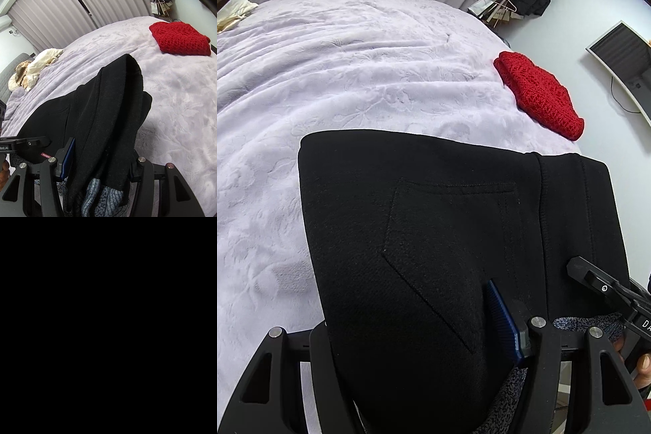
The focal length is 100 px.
Question: From the camera, how far is point (161, 108) (mm)?
Answer: The z-distance from the camera to point (161, 108) is 188 millimetres.

Question: Compare the depth of point (85, 165) and point (17, 87). Which is farther?
Answer: From the camera's viewpoint, the farther of point (85, 165) and point (17, 87) is point (17, 87).

Question: Can you tell me which is farther away, point (172, 53) or point (167, 83)?
Answer: Out of point (172, 53) and point (167, 83), the one further from the camera is point (172, 53).

Question: Give the depth of point (110, 165) relative to the camera. Give it in mm.
Answer: Seen from the camera, point (110, 165) lies at a depth of 76 millimetres.

Question: Tell me how far into the scene point (89, 179) sits, measured from the camera. Give it in mm.
Answer: Point (89, 179) is at a depth of 71 millimetres.

Question: How far would I have to move to get from point (89, 179) to point (85, 165) in a straight line (mm)?
Answer: The actual distance between point (89, 179) and point (85, 165) is close to 14 millimetres.

